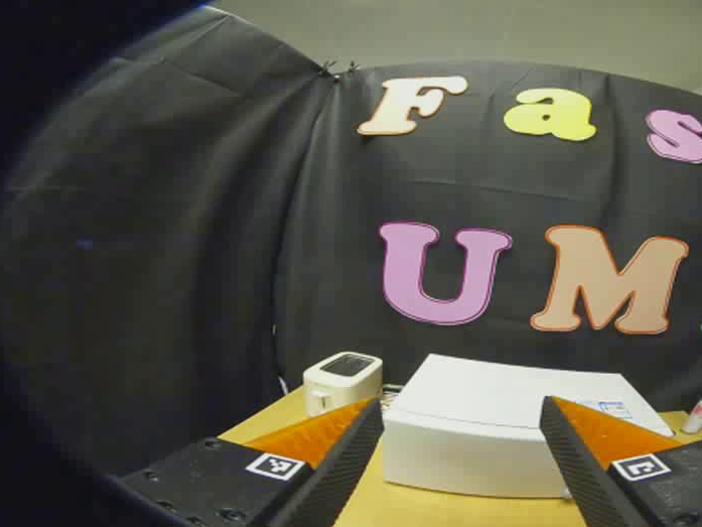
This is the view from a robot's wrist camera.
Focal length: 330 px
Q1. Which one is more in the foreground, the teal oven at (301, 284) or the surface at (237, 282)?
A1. I can't find the teal oven in this picture.

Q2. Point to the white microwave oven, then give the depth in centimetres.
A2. (473, 445), 28 cm

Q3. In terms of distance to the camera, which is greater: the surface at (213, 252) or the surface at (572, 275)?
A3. Of the surface at (213, 252) and the surface at (572, 275), the more remote from the camera is the surface at (213, 252).

